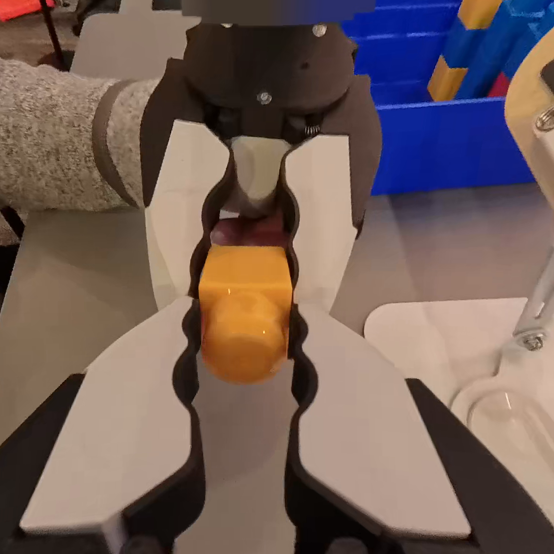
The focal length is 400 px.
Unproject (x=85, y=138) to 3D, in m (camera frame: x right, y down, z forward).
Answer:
(-0.142, -0.097, 0.300)

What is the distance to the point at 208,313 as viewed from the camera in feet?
0.437

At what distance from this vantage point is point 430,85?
21.26 inches

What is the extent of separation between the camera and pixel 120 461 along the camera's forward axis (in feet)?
0.220

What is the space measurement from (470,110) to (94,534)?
1.240 ft

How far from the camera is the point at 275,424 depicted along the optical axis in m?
0.275

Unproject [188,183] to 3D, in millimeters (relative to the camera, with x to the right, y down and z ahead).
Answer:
(-36, -35, 164)

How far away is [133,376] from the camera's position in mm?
88

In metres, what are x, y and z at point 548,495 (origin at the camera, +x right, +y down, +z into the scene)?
(0.171, 0.142, 0.256)

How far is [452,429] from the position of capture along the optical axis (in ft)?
0.265

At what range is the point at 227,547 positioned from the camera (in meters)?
0.225

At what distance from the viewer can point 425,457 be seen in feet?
0.242

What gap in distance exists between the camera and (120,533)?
0.187ft
